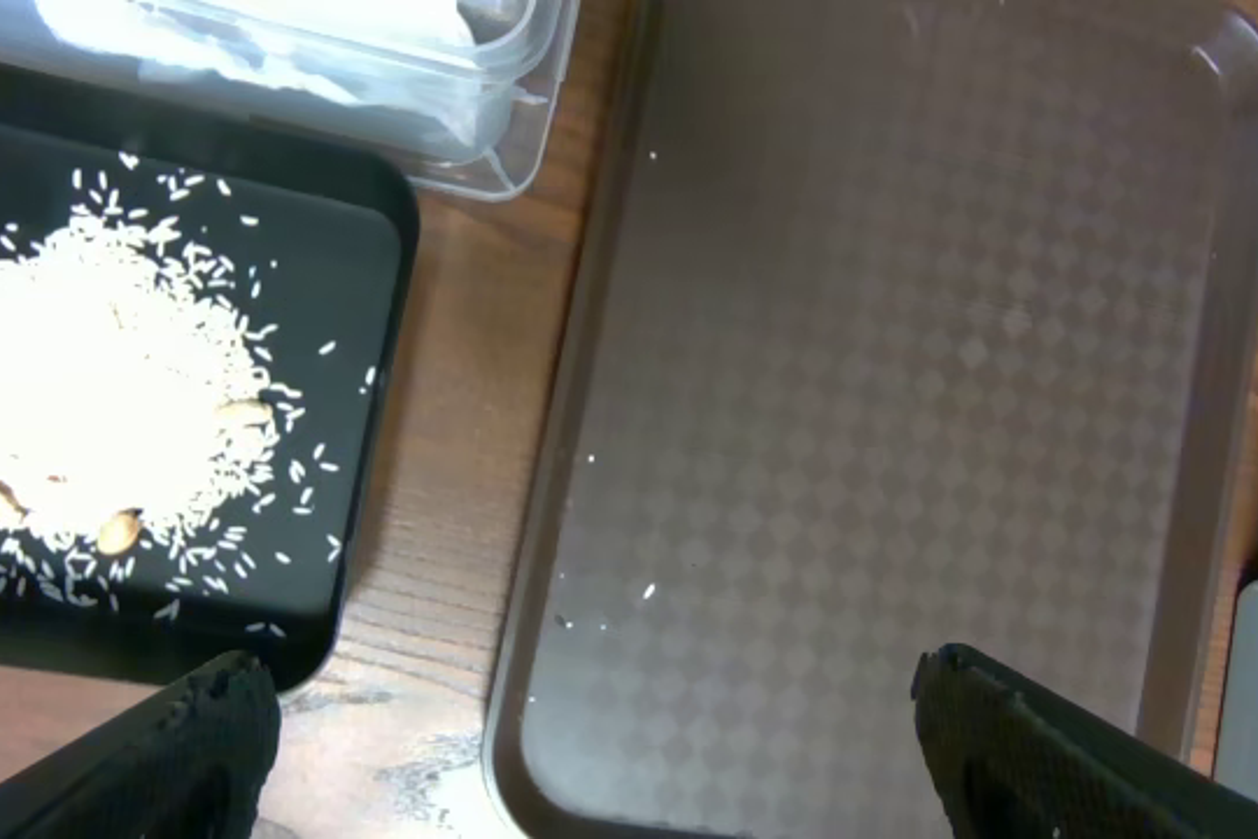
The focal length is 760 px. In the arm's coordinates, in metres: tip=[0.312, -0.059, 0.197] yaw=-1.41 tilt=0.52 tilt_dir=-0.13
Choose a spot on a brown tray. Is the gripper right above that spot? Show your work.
Brown tray: pixel (888, 457)
Going straight down, the gripper lands at: (500, 527)
Gap right in the image: about 0.163 m
Gap up in the image: about 0.029 m
Image right, in the arm's axes = (cos(yaw), sin(yaw)) = (cos(-1.41), sin(-1.41)) = (0.160, -0.987)
Image up, in the arm's axes = (-sin(yaw), cos(yaw)) = (0.987, 0.160)
Move = gap right * image right + gap up * image up = 0.163 * (0.160, -0.987) + 0.029 * (0.987, 0.160) = (0.055, -0.156) m
Target = tip + move = (0.312, -0.059) + (0.055, -0.156) = (0.367, -0.215) m
Distance to move = sqrt(0.055^2 + (-0.156)^2) = 0.165 m
Lined up (within 0.02 m)? 0.165 >= 0.02, so no
